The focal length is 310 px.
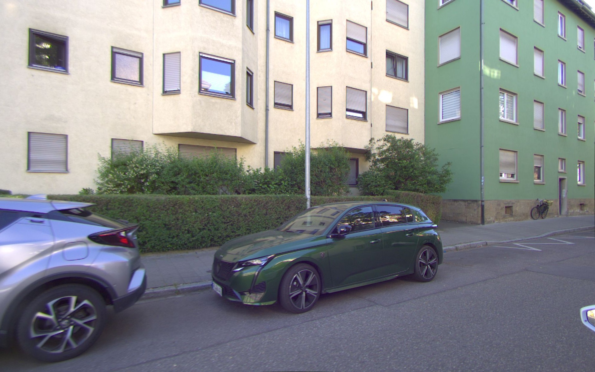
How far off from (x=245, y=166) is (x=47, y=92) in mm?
6083

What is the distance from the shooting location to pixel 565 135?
19.9 meters

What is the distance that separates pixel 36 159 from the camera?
27.5ft

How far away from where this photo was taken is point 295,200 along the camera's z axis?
9.14m

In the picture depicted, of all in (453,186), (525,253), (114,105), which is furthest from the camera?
(453,186)

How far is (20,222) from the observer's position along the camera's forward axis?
2.88 meters

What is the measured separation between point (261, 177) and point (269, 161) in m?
2.19

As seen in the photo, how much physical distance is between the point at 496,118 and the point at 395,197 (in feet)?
27.7

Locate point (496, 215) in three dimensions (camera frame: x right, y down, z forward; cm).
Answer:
(992, 132, 1536)

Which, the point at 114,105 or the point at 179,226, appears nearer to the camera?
the point at 179,226

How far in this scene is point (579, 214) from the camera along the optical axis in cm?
2033

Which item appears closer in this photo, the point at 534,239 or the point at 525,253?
the point at 525,253

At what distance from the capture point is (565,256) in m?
7.68

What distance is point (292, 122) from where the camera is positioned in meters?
12.6

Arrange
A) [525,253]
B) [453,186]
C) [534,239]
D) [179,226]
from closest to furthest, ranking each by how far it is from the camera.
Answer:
[179,226]
[525,253]
[534,239]
[453,186]

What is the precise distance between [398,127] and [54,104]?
46.6ft

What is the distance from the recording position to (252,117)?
11530mm

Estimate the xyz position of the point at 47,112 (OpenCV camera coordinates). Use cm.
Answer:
(-703, -202, 849)

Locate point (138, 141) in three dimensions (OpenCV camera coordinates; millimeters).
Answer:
(-5127, -1436, 9709)

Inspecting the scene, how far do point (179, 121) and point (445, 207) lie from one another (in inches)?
521

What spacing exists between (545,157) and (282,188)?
1757cm

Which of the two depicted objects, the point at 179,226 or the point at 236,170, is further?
the point at 236,170

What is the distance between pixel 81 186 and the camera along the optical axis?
29.2 feet
